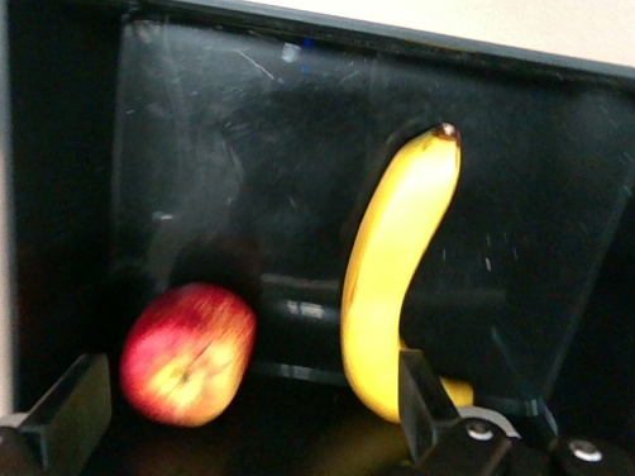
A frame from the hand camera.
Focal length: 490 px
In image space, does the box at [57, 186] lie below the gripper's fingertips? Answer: No.
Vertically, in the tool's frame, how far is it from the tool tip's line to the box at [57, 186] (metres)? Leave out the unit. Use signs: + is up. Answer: 0.052
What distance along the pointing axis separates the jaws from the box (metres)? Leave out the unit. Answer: 0.073
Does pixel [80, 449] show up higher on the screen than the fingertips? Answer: No.
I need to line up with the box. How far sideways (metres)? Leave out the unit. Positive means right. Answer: -0.099
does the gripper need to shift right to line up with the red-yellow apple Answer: No.
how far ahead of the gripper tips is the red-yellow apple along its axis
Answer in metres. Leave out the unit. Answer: 0.092
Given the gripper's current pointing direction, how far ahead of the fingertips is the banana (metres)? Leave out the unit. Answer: 0.110
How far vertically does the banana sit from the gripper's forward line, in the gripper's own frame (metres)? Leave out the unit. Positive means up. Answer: 0.005
